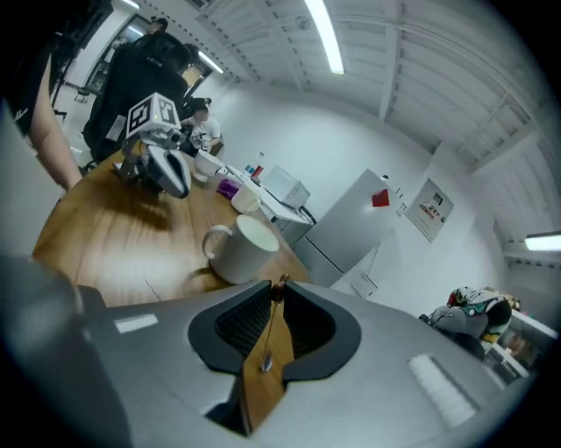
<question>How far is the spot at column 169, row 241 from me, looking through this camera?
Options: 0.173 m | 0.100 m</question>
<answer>0.173 m</answer>
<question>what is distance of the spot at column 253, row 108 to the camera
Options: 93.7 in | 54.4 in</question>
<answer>93.7 in</answer>
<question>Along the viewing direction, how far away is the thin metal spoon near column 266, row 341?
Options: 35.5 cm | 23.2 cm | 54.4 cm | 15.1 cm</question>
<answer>15.1 cm</answer>
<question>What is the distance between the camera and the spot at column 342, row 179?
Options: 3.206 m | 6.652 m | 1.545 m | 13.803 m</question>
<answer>1.545 m</answer>
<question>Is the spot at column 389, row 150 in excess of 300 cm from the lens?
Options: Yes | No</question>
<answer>No</answer>
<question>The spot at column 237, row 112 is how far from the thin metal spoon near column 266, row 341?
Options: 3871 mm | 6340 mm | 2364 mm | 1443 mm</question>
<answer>3871 mm</answer>
